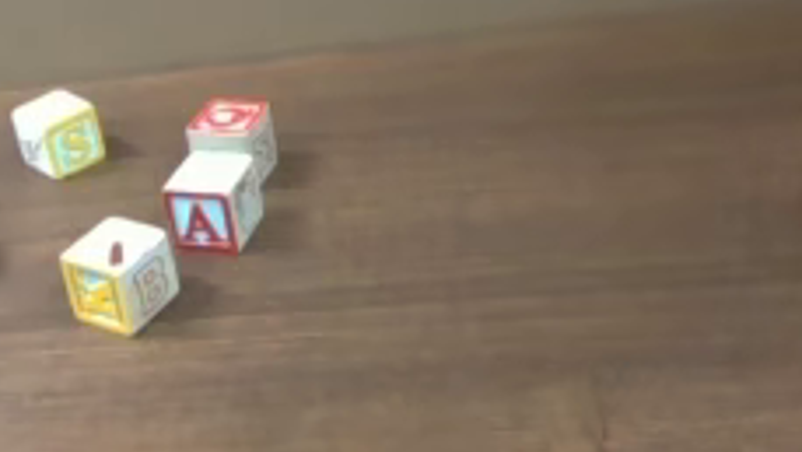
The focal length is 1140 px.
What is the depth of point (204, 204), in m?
0.458
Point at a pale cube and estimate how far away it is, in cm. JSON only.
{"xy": [61, 127], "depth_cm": 53.7}
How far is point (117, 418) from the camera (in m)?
0.384
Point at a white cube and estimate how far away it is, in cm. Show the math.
Pixel: (120, 275)
Edge pixels: (77, 316), (162, 231)
Size in pixels = √((162 − 77)² + (316 − 231)²) = 120 px
Physical size ≈ 4.6 cm
Depth = focal length × physical size ÷ size in pixels = 1140 × 4.6 ÷ 120 = 43.7 cm
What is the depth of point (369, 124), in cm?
54.3
